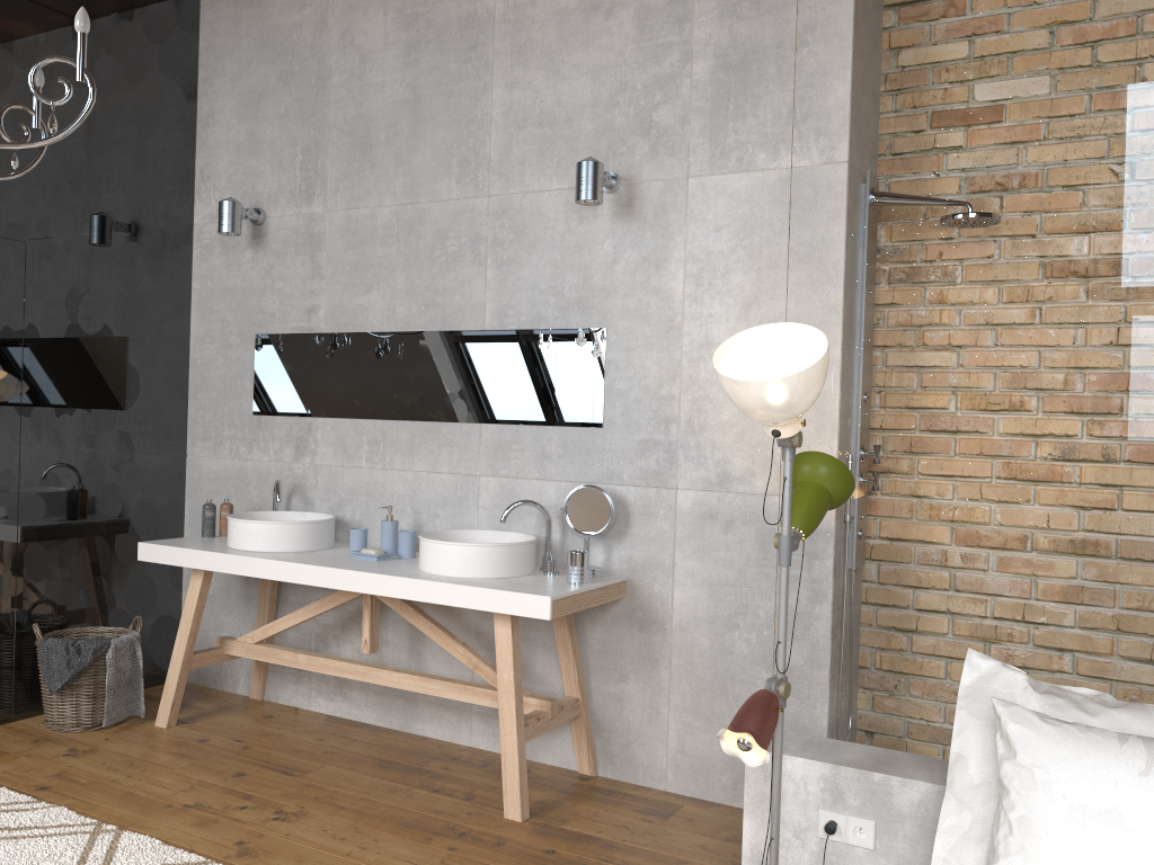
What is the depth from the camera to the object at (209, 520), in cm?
442.4
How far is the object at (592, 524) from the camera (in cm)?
368.0
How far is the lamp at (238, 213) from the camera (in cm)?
456.3
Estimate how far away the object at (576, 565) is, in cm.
351.6
